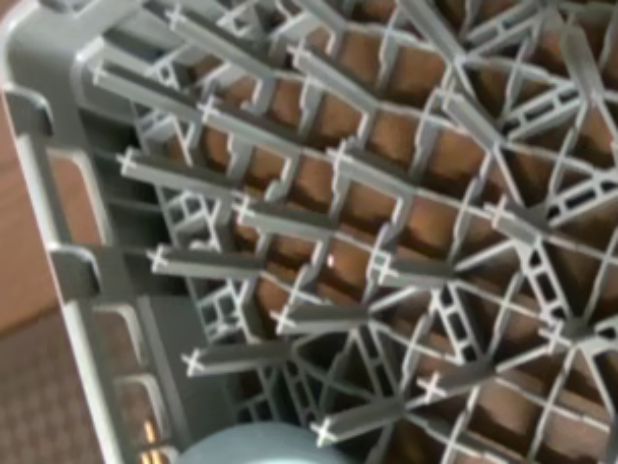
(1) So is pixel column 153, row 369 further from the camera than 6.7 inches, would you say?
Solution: Yes
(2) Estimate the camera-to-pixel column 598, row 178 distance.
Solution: 11.9 inches
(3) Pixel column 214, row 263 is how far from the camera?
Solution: 14.3 inches
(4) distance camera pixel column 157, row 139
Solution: 17.7 inches
